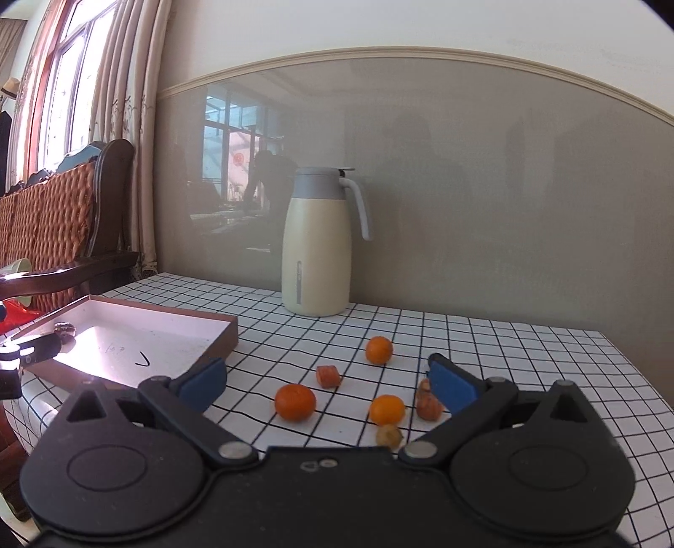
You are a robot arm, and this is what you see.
Quick one: depth of the spot at 538,418? Answer in a sentence. The spot at 538,418 has a depth from the camera of 60 mm.
What distance separates the spot at 338,80 from the camera? Answer in a sentence. From the lens, the spot at 338,80 is about 588 mm away.
Where along the depth axis is the spot at 253,358, counting from the camera? Answer in a sentence. Relative to the camera, the spot at 253,358 sits at a depth of 429 mm.
Camera distance of the spot at 441,69? Answer in a sentence. The spot at 441,69 is at a depth of 513 mm.
Of the spot at 397,130 and the spot at 243,296, which sits deeper in the scene? Answer in a sentence. Of the spot at 397,130 and the spot at 243,296, the one sitting further away is the spot at 243,296.
how far away is the spot at 397,130 from the spot at 538,418
Answer in a sentence. From the spot at 538,418 to the spot at 397,130 it is 635 mm.
